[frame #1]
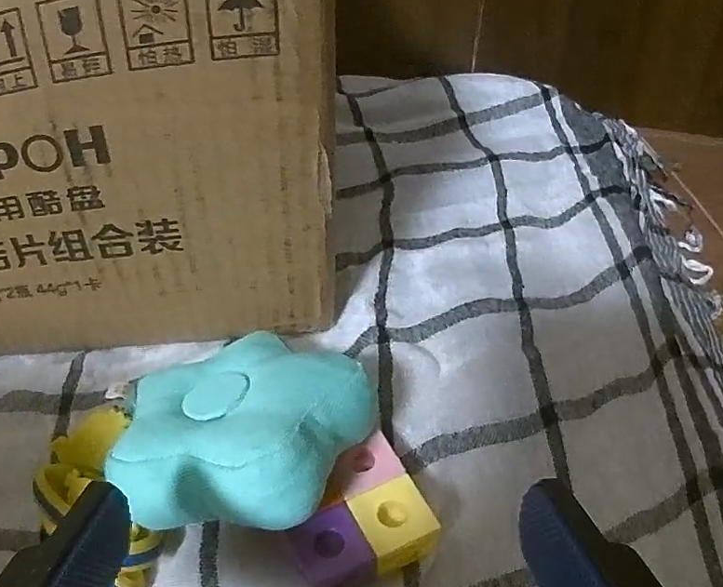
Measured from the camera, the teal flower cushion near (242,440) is 0.13m away.
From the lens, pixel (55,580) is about 0.07m away.
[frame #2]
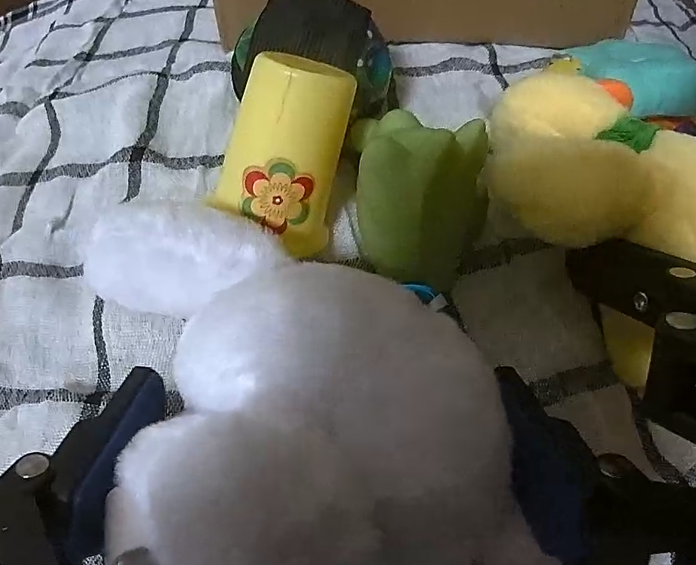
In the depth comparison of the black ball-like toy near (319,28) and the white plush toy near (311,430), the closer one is the white plush toy.
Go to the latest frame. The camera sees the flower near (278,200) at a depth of 0.13m.
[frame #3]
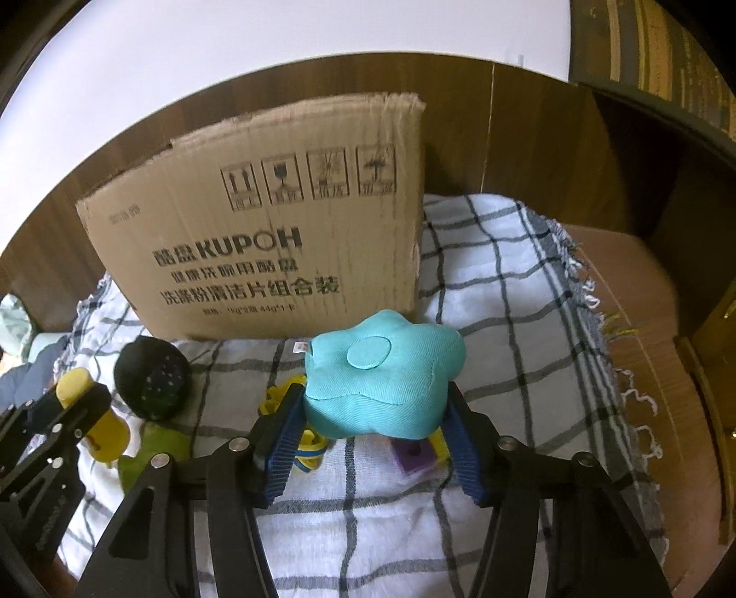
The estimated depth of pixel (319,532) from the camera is 0.12m.
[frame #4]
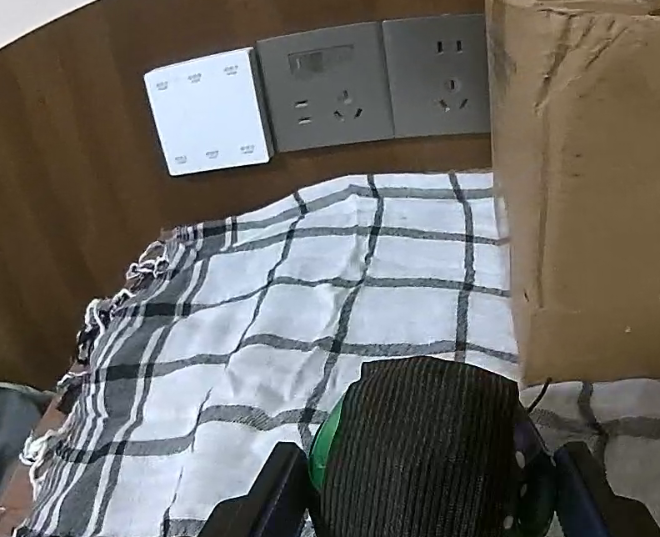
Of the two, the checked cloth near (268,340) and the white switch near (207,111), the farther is the white switch.
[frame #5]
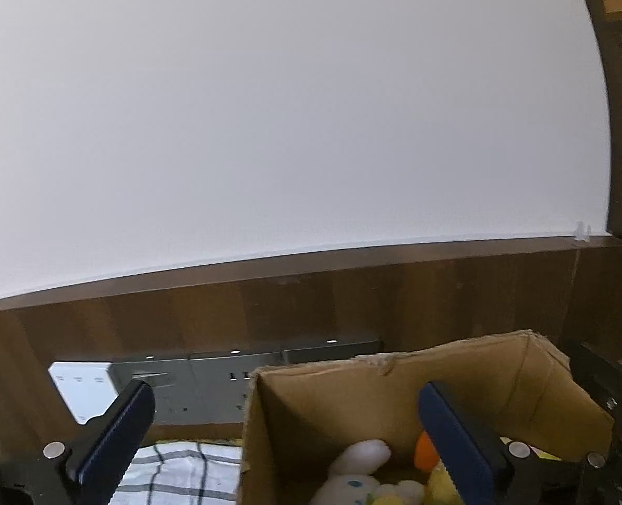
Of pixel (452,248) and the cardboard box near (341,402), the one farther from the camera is pixel (452,248).
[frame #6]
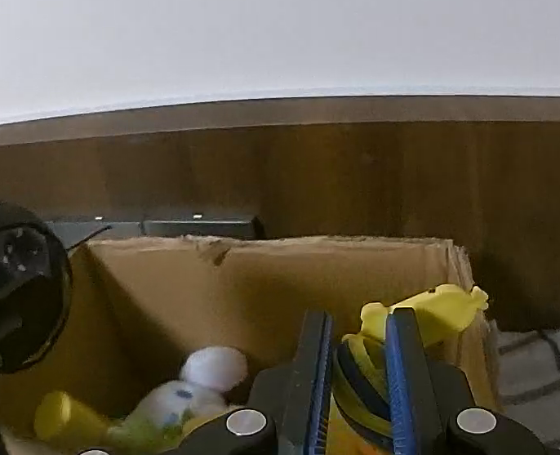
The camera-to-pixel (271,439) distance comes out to 0.08m.
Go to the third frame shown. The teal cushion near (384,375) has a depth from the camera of 0.10m.
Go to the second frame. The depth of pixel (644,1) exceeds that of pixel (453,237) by 0.13m.
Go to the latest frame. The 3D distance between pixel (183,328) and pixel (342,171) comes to 0.15m.
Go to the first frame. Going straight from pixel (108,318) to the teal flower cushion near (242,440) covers 0.09m.
